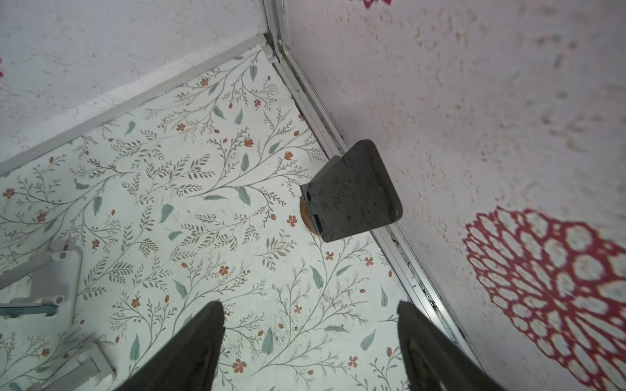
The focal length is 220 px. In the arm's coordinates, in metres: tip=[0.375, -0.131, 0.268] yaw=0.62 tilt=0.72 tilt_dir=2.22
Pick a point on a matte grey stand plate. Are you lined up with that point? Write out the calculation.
Matte grey stand plate: at (352, 196)
Where the gripper would land, going straight down: (313, 267)
Error right in the picture ≈ 0.041 m
Error up in the picture ≈ 0.073 m
Picture right, in the arm's axes = (cos(yaw), sin(yaw)) = (cos(0.62), sin(0.62)) = (0.814, 0.581)
Picture up, in the arm's axes = (-sin(yaw), cos(yaw)) = (-0.581, 0.814)
Move = error right × picture right + error up × picture up = 0.041 × (0.814, 0.581) + 0.073 × (-0.581, 0.814) = (-0.009, 0.083) m
Goal = tip + move = (0.375, -0.131) + (-0.009, 0.083) = (0.366, -0.048) m
Distance to move = √((-0.009)² + 0.083²) = 0.083 m
Lined up (within 0.02 m)? 0.083 ≥ 0.02, so no
